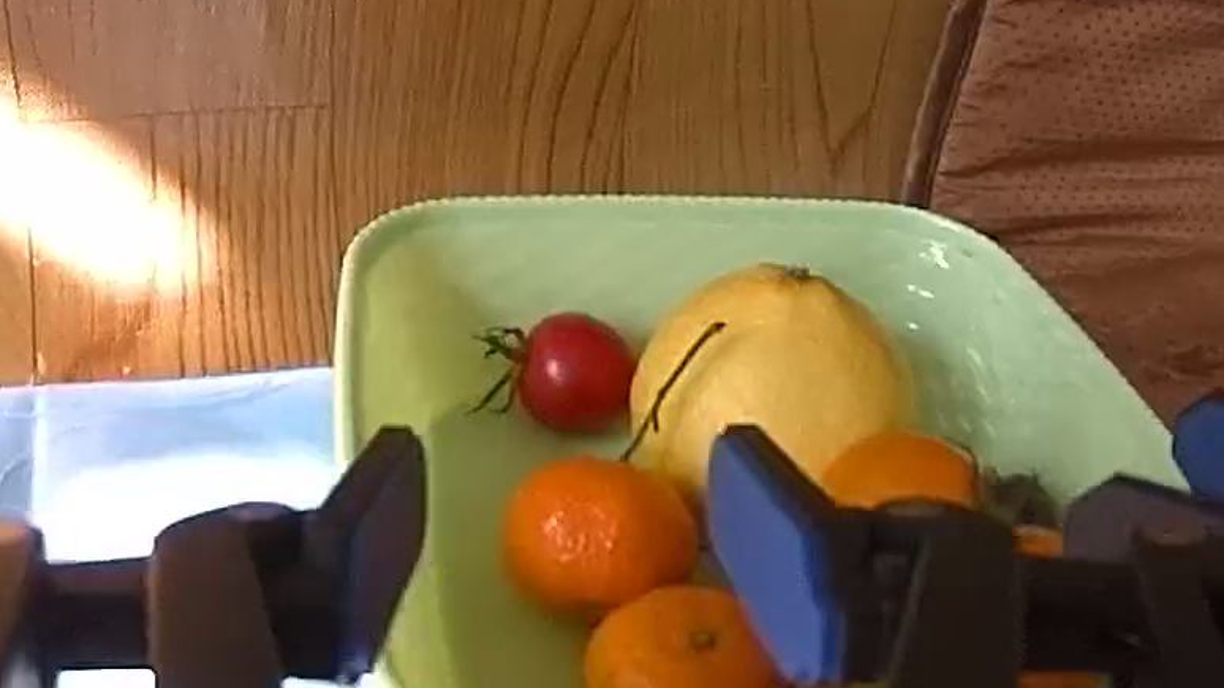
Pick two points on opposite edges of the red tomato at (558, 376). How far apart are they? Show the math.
True size ≈ 2.8 cm
Edges: (557, 430), (560, 313)
Size in pixels = sqrt((560 - 557)^2 + (430 - 313)^2) = 117 px
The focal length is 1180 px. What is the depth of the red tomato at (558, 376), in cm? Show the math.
Depth = focal length * true size / size in pixels = 1180 * 2.8 / 117 = 28.2 cm
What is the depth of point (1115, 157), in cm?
40.5
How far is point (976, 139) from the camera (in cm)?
38.1
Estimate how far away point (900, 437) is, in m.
0.218
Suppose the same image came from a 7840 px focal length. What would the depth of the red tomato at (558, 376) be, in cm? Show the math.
Depth = focal length * true size / size in pixels = 7840 * 2.8 / 117 = 187.6 cm
